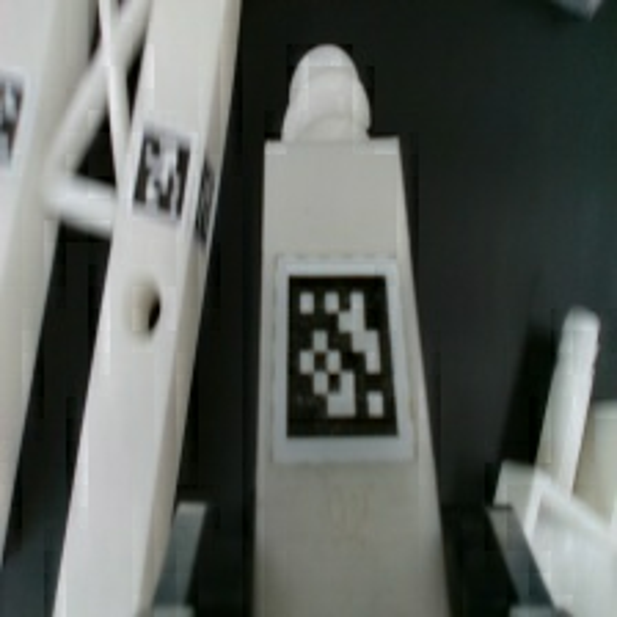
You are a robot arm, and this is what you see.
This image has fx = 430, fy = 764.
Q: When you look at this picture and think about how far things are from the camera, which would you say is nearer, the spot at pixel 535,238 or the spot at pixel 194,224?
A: the spot at pixel 194,224
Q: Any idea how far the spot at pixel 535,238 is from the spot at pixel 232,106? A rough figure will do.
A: 0.15 m
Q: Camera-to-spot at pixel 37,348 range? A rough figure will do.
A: 0.19 m
